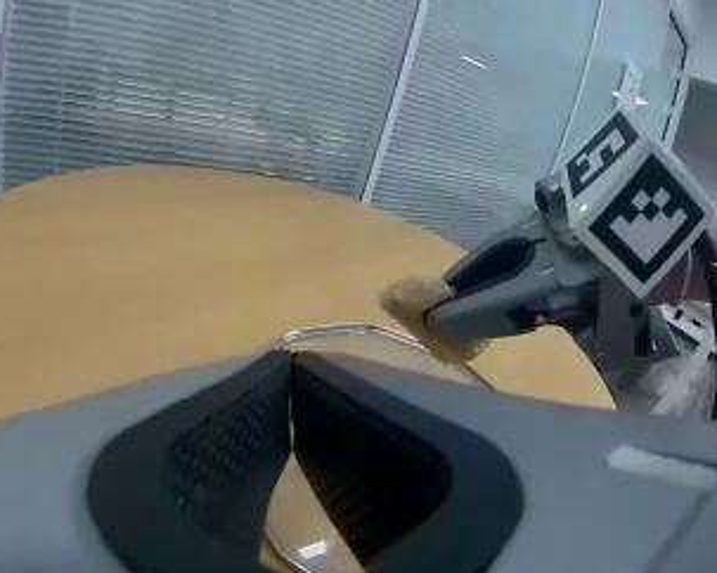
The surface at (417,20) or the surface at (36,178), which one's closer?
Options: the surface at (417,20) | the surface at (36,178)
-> the surface at (36,178)
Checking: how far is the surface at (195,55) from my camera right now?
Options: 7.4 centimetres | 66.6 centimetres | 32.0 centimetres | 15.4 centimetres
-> 66.6 centimetres
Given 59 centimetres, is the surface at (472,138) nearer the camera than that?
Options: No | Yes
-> No
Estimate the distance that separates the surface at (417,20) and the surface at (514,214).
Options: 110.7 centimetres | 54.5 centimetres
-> 110.7 centimetres
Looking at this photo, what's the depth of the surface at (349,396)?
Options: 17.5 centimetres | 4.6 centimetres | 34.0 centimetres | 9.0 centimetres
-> 9.0 centimetres
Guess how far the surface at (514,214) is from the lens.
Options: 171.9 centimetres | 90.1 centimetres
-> 171.9 centimetres
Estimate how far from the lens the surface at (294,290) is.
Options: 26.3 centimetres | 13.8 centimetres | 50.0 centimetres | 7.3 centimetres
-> 50.0 centimetres
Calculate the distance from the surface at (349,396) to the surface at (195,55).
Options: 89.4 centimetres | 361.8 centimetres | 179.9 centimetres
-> 89.4 centimetres
